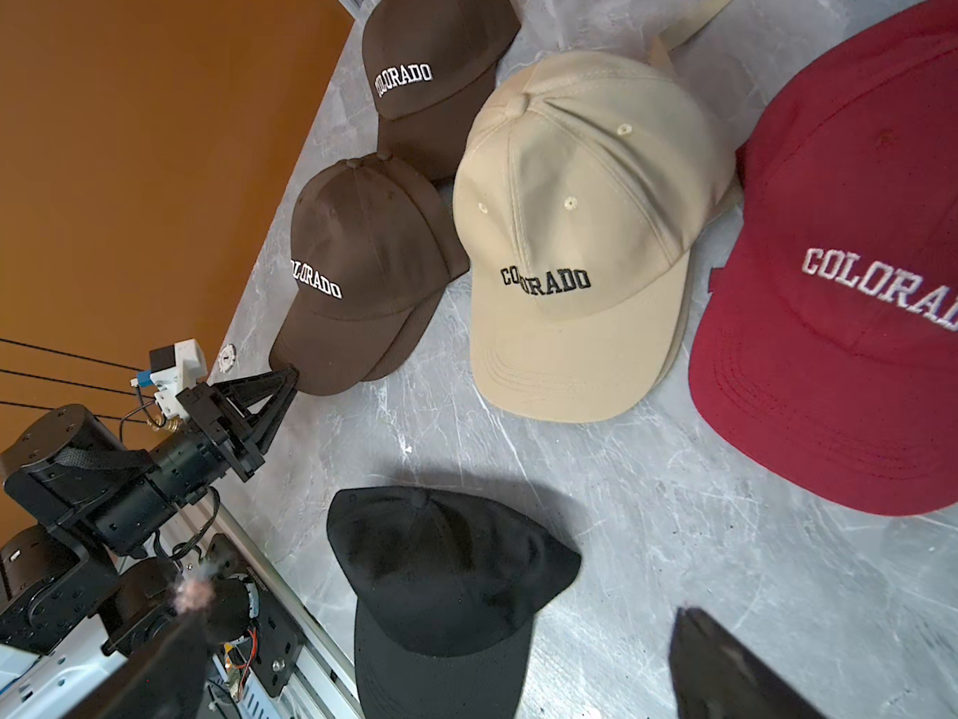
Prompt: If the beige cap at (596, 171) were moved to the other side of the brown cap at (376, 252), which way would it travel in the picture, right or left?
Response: left

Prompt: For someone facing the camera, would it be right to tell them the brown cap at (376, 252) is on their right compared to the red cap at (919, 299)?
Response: yes

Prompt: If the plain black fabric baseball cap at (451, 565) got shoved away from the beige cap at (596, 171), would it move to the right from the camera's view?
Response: no

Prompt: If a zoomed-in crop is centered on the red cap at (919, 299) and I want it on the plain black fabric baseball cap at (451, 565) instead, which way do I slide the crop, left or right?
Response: left

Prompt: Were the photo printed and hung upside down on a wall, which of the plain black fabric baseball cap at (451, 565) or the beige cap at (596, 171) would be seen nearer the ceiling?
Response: the plain black fabric baseball cap

